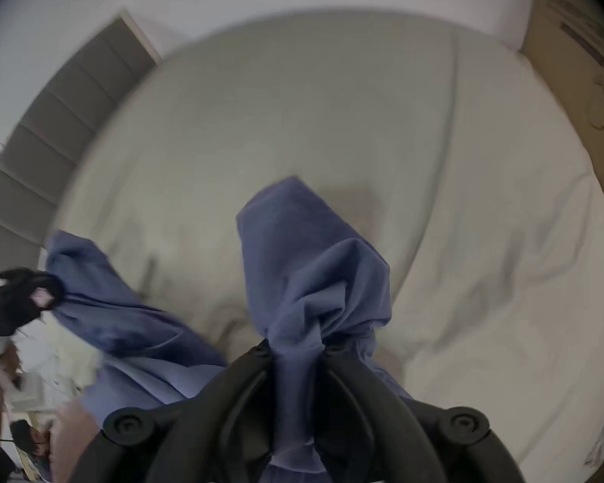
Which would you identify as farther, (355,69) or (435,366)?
(355,69)

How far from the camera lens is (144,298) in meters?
0.22

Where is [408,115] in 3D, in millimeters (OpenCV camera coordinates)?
(132, -156, 223)

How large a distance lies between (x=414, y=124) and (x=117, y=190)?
504mm

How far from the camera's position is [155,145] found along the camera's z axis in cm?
32.6

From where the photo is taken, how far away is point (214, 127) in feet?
0.95

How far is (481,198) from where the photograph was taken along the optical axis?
0.571 feet

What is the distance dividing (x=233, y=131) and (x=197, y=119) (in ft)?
0.36

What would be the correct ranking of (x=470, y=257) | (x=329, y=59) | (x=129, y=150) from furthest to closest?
(x=129, y=150)
(x=329, y=59)
(x=470, y=257)

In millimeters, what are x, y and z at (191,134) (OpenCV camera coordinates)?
(-178, -177, 301)

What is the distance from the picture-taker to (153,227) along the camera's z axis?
0.25m

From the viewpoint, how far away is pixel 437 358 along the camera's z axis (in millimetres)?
142

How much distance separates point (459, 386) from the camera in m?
0.13

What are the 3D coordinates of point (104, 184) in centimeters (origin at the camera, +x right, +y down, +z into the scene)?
(-44.4, -13.3, 35.0)

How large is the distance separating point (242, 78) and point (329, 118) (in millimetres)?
229

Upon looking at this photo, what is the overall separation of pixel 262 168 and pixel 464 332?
0.855 ft

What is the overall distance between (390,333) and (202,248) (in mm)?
203

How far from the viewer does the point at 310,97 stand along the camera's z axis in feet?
0.87

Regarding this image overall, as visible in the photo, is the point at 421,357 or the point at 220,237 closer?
the point at 421,357

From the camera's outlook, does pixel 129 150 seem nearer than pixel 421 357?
No

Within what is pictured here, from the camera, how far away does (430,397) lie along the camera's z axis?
0.433 ft

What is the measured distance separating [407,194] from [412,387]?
0.17 meters

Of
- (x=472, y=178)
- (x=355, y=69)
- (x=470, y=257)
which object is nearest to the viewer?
(x=470, y=257)
